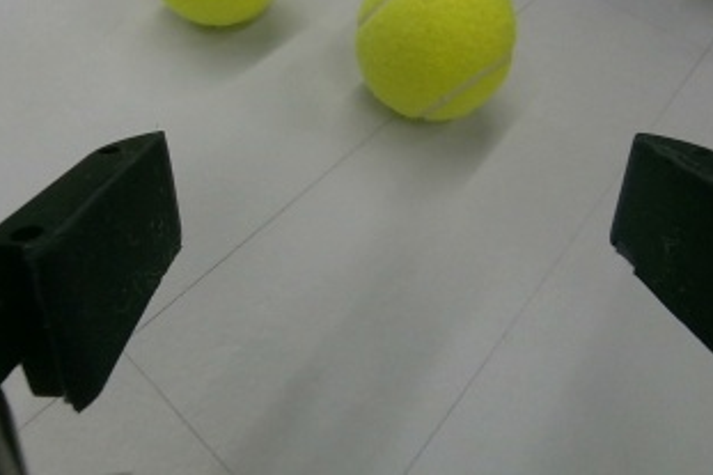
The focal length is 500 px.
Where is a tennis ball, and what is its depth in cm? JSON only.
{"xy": [436, 17], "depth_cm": 17.6}
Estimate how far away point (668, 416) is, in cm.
16.0
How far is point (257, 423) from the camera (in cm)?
14.9
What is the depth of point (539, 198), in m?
0.206
